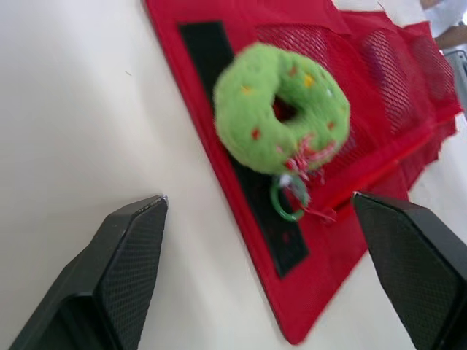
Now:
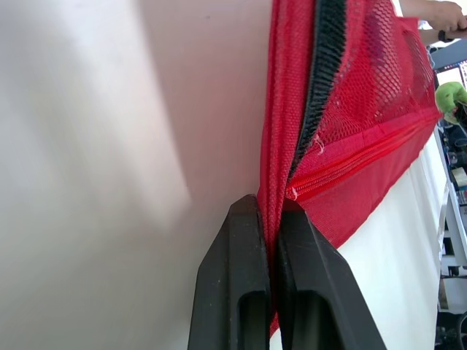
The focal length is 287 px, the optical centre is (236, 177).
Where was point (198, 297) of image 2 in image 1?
on the gripper
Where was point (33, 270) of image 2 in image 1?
out of view
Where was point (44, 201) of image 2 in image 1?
out of view
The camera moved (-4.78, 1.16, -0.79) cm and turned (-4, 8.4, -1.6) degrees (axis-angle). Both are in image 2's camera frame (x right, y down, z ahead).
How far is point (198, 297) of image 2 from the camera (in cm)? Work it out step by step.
In image 1: it moves with the camera, so can't triangulate
Depth by eye ~ 6.0 cm
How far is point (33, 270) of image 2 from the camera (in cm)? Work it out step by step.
In image 1: out of view, so can't triangulate
Depth by eye ~ 6.0 cm
